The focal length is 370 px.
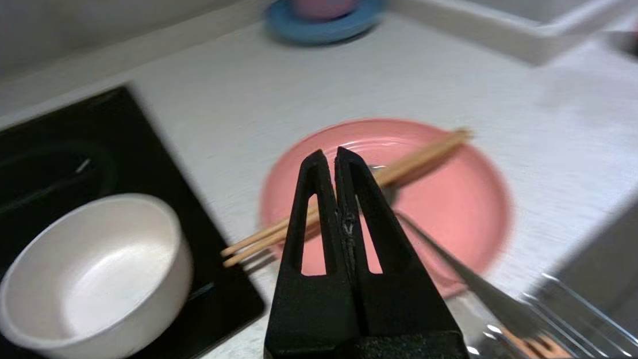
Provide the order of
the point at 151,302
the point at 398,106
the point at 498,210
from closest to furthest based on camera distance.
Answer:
1. the point at 151,302
2. the point at 498,210
3. the point at 398,106

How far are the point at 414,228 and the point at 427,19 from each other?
38.8 centimetres

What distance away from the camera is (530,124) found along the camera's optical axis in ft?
1.210

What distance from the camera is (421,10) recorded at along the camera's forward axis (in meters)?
0.561

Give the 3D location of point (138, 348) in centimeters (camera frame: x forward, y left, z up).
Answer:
(22.1, 11.0, -10.2)

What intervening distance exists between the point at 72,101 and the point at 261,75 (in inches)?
10.45

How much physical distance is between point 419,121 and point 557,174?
13.6 cm

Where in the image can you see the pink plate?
(446, 203)

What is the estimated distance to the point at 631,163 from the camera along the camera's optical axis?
32.0 cm

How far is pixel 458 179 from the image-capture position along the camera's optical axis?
0.314 meters

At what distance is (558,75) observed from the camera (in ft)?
1.394

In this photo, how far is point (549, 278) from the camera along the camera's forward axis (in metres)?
0.255

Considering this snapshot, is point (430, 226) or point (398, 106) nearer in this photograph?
point (430, 226)

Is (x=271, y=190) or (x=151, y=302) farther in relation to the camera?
(x=271, y=190)

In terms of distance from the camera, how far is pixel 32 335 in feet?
0.725

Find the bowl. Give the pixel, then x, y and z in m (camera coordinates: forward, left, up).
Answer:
(94,277), at (0.287, 0.178, -0.077)

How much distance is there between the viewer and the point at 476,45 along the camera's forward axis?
1.612ft

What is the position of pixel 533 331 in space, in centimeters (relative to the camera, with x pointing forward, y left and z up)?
(23.3, -13.3, -9.4)

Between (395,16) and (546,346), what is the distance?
1.650ft
